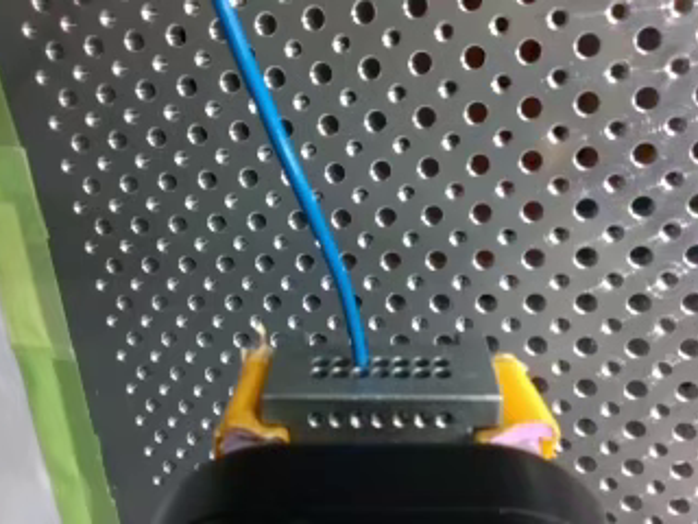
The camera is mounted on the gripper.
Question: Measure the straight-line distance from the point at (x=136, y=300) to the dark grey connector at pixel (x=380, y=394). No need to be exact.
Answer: 10 inches

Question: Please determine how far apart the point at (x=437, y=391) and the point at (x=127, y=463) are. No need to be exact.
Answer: 13 inches

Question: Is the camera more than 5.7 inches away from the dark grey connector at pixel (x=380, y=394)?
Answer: No

